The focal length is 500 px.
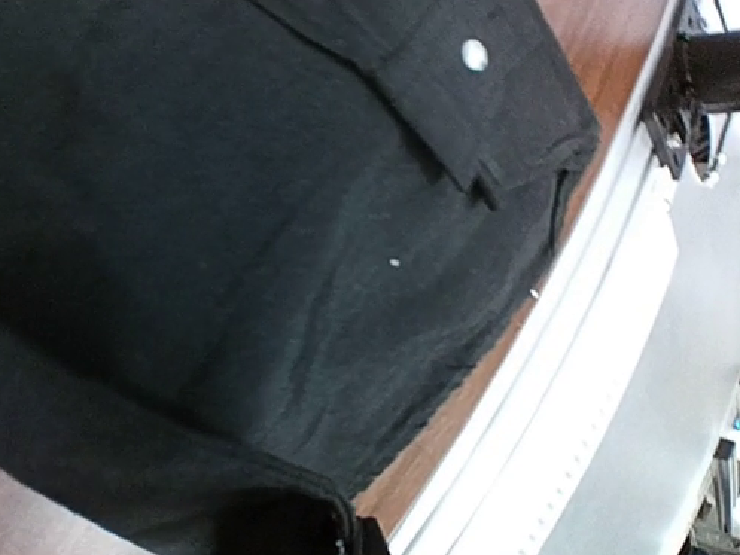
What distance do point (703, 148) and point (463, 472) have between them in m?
0.338

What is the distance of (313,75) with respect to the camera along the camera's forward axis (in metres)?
0.150

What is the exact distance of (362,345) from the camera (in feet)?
0.556

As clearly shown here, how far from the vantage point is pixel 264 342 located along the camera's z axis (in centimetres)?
14.3

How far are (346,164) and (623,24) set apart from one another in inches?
9.97

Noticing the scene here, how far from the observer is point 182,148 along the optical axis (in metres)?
0.128

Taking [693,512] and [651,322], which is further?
[693,512]

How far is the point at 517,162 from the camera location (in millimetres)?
206

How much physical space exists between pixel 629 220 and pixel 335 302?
8.71 inches

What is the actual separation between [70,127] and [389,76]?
0.339ft

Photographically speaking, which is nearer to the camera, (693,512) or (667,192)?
(667,192)

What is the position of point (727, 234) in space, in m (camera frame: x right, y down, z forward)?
(0.377, -0.046, 0.437)

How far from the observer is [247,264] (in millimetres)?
141

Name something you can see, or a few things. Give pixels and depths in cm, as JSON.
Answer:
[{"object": "cuff", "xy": [451, 87], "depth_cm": 17.9}]

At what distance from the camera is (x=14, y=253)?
0.104 meters

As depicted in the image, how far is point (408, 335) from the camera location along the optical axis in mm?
180

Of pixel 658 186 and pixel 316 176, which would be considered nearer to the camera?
pixel 316 176

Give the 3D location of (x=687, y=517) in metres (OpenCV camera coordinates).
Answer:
(0.407, 0.302, 0.503)
